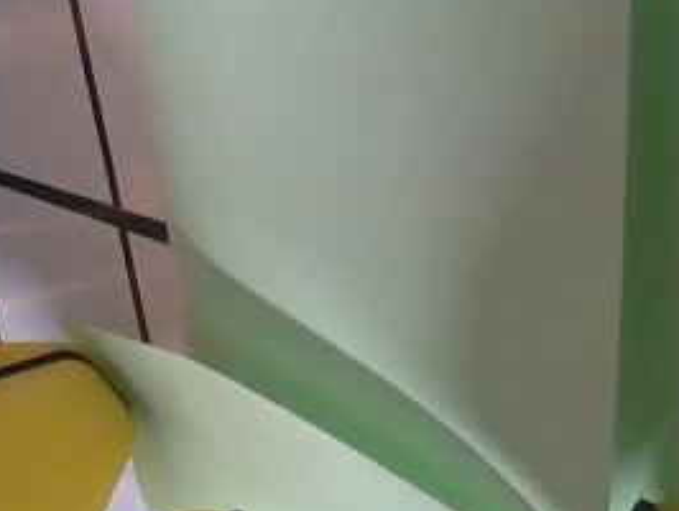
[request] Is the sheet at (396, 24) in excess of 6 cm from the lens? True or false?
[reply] True
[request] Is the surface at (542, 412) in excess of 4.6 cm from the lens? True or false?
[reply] True
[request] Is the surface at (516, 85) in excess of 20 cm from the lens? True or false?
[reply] False
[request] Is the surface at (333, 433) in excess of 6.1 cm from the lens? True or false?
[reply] True
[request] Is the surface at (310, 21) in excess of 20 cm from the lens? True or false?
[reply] False
